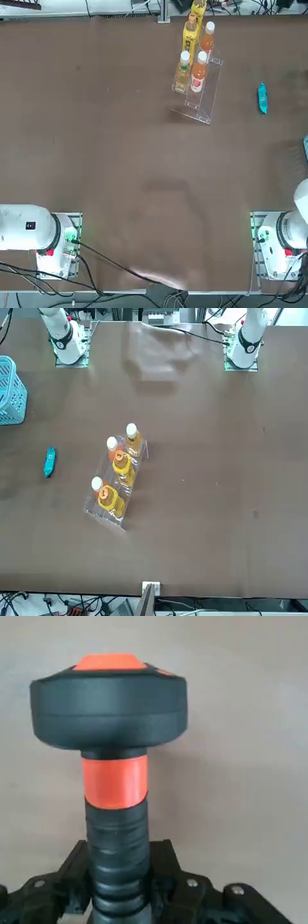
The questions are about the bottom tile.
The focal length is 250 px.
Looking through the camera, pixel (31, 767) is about 26cm away.
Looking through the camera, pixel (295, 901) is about 31cm away.
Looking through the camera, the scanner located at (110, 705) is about 7cm away.
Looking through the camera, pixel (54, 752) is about 26cm away.
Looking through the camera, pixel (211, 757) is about 27cm away.
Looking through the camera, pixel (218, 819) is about 28cm away.
